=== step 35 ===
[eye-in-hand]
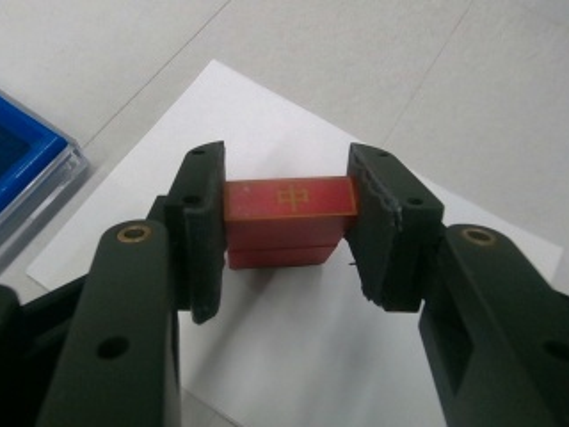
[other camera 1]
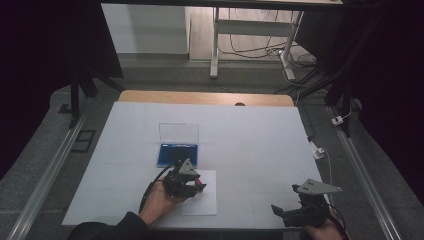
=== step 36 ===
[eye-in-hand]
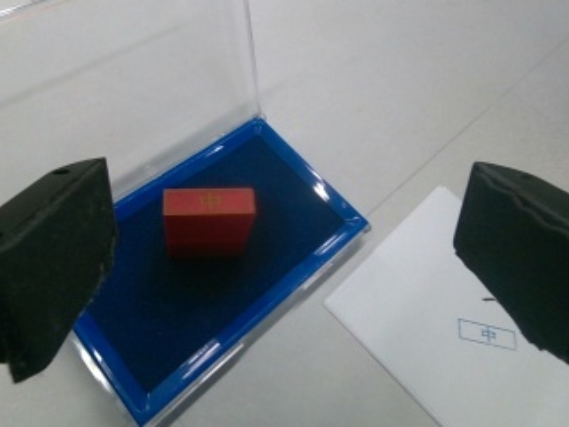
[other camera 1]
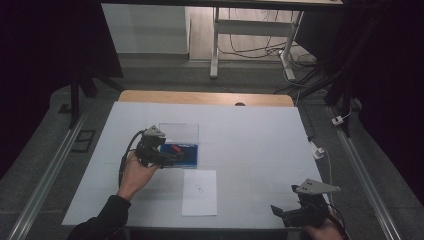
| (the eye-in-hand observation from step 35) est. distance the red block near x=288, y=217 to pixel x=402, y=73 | 11.0 centimetres |
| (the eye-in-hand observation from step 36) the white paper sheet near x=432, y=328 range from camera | 19.2 centimetres |
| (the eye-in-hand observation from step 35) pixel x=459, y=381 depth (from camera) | 7.1 centimetres |
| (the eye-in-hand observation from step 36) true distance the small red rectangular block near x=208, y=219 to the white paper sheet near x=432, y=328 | 12.6 centimetres |
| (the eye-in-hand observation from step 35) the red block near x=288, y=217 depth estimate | 9.1 centimetres |
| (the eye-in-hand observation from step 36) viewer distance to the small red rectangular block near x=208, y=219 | 13.6 centimetres |
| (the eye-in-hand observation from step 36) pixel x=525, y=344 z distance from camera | 19.9 centimetres |
